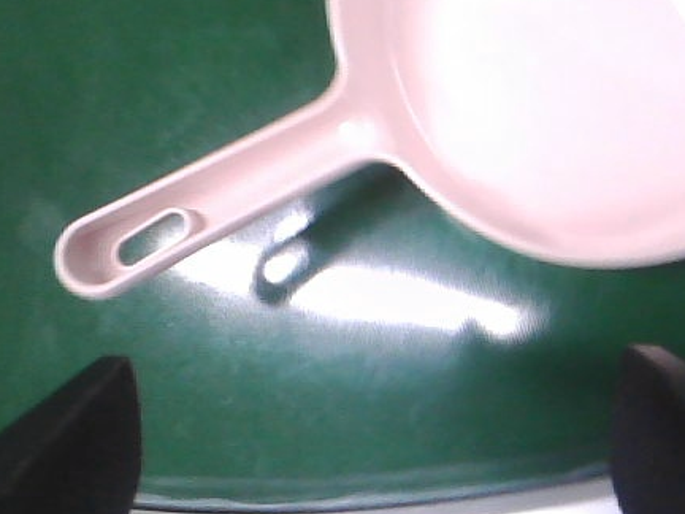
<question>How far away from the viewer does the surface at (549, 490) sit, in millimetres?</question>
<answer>About 323mm.</answer>
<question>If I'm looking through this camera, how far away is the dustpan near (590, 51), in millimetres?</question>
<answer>Maybe 336mm.</answer>
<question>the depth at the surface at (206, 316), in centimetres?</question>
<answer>I'd say 37.6cm.</answer>
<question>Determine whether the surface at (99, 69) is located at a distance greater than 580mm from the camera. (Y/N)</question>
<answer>N.</answer>
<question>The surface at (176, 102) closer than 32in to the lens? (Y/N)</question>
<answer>Y.</answer>
